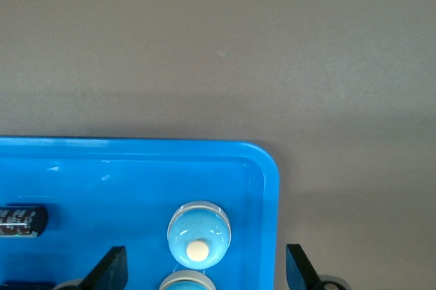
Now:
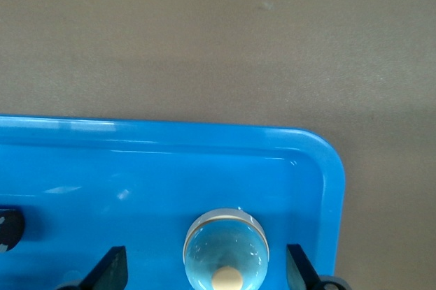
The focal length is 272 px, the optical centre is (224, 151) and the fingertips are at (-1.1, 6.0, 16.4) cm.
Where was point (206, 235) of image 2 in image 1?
[183, 221]
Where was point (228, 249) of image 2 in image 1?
[198, 229]
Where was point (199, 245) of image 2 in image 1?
[178, 228]
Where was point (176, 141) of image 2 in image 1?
[159, 153]
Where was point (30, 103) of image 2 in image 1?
[51, 127]
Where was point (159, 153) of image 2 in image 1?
[147, 161]
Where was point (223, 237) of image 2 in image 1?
[195, 221]
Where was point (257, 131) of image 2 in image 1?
[217, 145]
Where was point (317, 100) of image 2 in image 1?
[262, 120]
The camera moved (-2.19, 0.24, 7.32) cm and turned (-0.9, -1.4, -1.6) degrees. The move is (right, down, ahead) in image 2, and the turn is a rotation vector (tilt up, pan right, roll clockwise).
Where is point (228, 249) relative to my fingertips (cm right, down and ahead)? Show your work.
In image 1: (198, 229)
Lens distortion: small
With the camera's turn undone = (198, 229) rotated by (0.9, 1.4, 1.6) degrees = (203, 224)
Parallax in x = 203 − 228 = -25 px
Pixels from centre = 203 − 224 = -21 px
Depth = (focal length × move right − pixels from centre × move ahead) / parallax = (272 × (-2.19) − (-21) × 7.32) / (-25) = (-595.68 − (-153.72)) / (-25) = -441.96 / (-25) = 17.7 cm
Right of the camera = (x − centre x) × depth / focal length = (228 − 224) × 17.7 / 272 = 0.3 cm
Down from the camera = (y − centre y) × depth / focal length = (249 − 151) × 17.7 / 272 = 6.4 cm
Offset = (right, down, depth) − fingertips = (0.3, 6.4, 17.7) − (-1.1, 6.0, 16.4) = (1.4, 0.4, 1.3) cm
Is that point where the fingertips would close? maybe
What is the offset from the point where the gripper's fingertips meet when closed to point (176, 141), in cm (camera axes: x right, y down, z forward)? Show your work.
In image 1: (159, 153)
Lens distortion: small
With the camera's turn undone = (159, 153) rotated by (0.9, 1.4, 1.6) degrees = (166, 147)
Parallax in x = 166 − 176 = -10 px
Pixels from centre = 166 − 224 = -58 px
Depth = (focal length × move right − pixels from centre × move ahead) / parallax = (272 × (-2.19) − (-58) × 7.32) / (-10) = (-595.68 − (-424.56)) / (-10) = -171.12 / (-10) = 17.1 cm
Right of the camera = (x − centre x) × depth / focal length = (176 − 224) × 17.1 / 272 = -3.0 cm
Down from the camera = (y − centre y) × depth / focal length = (141 − 151) × 17.1 / 272 = -0.6 cm
Offset = (right, down, depth) − fingertips = (-3.0, -0.6, 17.1) − (-1.1, 6.0, 16.4) = (-1.9, -6.6, 0.7) cm
Is that point where the fingertips would close? no
